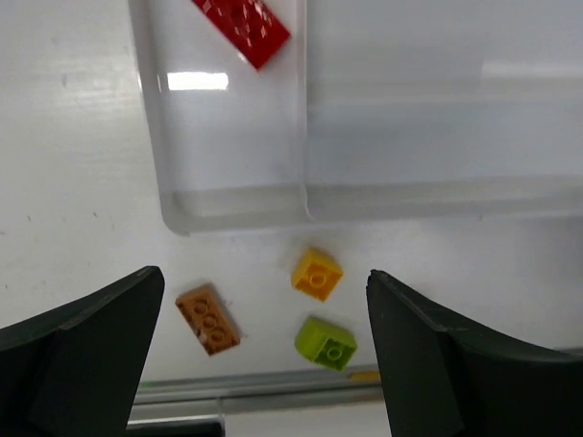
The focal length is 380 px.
Ranking the objects by how close they appear to the image's bottom edge, closest first, does the red lego at [247, 21] rank above the small yellow plastic brick at [317, 274]? no
Measuring distance in pixels from the image's bottom edge, which of the red lego at [247, 21] or the small yellow plastic brick at [317, 274] is closer? the small yellow plastic brick
